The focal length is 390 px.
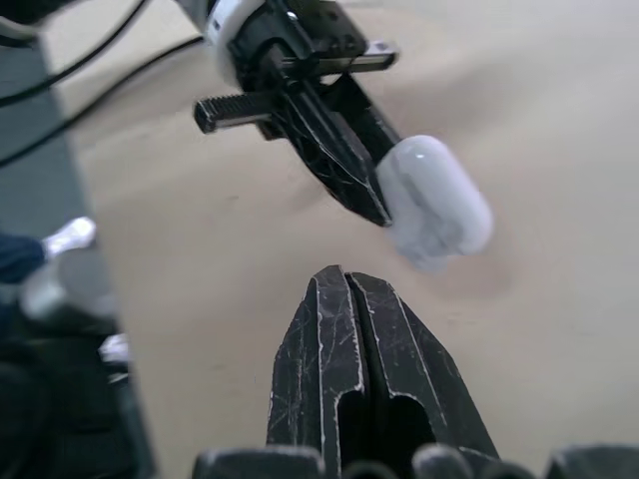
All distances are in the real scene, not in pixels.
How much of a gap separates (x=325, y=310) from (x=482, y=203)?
9.5 centimetres

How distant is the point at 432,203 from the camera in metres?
0.14

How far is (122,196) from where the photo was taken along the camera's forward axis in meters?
0.25

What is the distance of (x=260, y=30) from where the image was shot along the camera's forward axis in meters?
0.16

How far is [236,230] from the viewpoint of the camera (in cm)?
22.2

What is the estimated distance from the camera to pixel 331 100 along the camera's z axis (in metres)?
0.18

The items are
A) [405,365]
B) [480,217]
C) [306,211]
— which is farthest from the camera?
[306,211]

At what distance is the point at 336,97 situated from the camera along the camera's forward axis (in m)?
0.18

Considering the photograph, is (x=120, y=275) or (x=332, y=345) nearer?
(x=332, y=345)

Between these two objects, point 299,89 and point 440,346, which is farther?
point 299,89

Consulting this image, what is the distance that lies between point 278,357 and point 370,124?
5.28 inches

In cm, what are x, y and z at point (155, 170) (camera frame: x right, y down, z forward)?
(-10.8, -4.6, 25.3)

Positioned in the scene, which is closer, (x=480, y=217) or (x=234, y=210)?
(x=480, y=217)

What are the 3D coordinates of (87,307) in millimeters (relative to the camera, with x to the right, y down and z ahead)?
(-183, 53, 303)

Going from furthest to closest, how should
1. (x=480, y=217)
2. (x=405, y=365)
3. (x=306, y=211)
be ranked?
(x=306, y=211) > (x=480, y=217) > (x=405, y=365)

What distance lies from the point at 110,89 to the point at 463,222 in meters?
0.28

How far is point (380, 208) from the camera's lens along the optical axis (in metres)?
0.15

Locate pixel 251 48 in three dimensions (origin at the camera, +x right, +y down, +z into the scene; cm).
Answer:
(-3.0, -8.2, 16.5)

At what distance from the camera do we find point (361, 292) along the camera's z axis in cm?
7.7

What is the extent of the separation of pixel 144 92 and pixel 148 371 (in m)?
0.20

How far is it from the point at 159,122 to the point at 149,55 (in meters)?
0.07

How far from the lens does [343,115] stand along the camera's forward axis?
0.596 feet

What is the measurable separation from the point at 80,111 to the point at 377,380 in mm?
313
